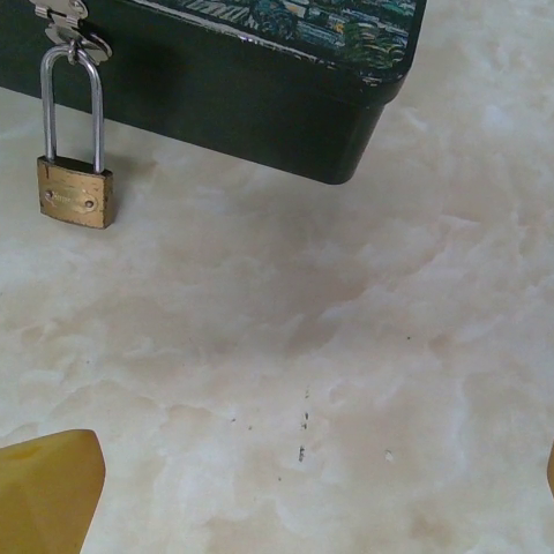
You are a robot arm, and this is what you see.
fingertip-to-dark blue painted tin box seen at 245,81 lateral offset ... left by 3.0 cm
end effector advance needed to reach the dark blue painted tin box seen at 245,81 ... 11.8 cm
in-plane offset from the tool axis to the brass padlock seen at 74,191 ... left by 10.8 cm, up by 2.3 cm
Vertical direction from the tool axis to the dark blue painted tin box seen at 245,81 in wrist view ... up
